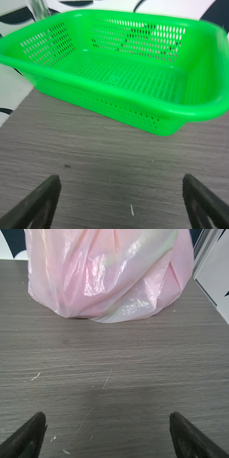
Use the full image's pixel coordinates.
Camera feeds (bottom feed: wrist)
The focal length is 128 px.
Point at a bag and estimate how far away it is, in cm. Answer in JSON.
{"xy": [107, 278], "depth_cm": 14.8}
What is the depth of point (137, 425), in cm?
14.1
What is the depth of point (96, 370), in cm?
17.6
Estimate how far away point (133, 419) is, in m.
0.145
